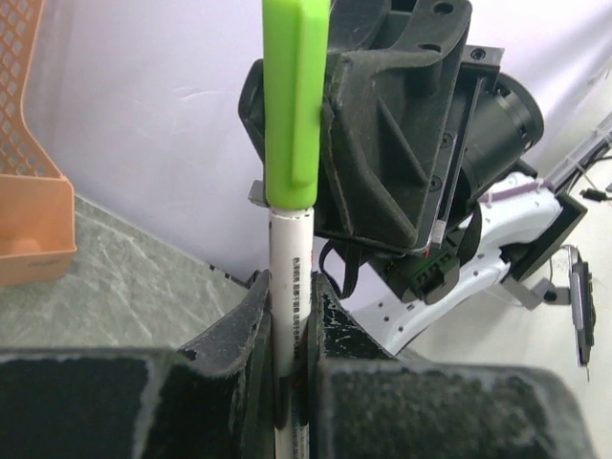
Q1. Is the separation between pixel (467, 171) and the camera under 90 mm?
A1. no

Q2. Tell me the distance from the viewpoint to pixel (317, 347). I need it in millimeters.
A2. approx. 81 mm

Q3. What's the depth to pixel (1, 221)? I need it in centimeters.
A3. approx. 42.1 cm

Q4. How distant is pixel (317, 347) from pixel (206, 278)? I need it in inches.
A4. approx. 22.7 in

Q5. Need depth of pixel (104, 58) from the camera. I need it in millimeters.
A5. approx. 562 mm

